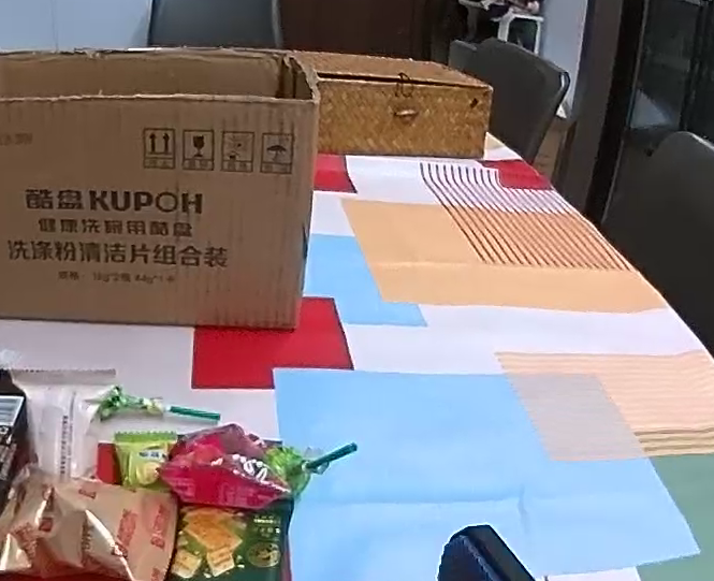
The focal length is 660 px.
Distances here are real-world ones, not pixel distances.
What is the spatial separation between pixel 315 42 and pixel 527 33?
0.888 meters

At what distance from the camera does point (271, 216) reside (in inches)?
15.03

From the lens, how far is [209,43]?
182.1 cm

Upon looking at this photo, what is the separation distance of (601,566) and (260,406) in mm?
206

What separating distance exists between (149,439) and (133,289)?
0.119m

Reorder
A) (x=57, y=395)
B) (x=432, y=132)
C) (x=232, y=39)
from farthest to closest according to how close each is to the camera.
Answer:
(x=232, y=39) > (x=432, y=132) > (x=57, y=395)

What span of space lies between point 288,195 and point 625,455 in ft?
0.837

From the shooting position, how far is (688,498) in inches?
13.73

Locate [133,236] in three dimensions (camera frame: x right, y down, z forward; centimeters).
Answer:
(-13.1, -3.3, 37.5)

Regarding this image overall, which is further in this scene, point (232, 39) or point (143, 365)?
point (232, 39)

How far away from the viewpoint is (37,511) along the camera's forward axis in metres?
0.224

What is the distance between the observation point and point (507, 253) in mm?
590

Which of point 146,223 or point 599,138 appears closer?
point 146,223

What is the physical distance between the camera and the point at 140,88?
46.8cm

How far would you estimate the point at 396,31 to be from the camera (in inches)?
105.53

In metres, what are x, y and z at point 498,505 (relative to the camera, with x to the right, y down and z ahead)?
(0.077, 0.107, 0.326)

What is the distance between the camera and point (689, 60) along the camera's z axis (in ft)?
5.476

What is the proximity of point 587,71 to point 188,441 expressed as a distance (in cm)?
210.3

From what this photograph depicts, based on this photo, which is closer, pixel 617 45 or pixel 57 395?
pixel 57 395

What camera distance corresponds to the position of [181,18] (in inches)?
70.87

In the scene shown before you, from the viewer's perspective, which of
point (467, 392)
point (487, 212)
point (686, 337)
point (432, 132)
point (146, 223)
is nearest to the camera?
point (146, 223)

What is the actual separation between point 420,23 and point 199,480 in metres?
2.681

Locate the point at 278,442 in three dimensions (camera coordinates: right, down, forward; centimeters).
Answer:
(-3.9, 7.9, 33.8)
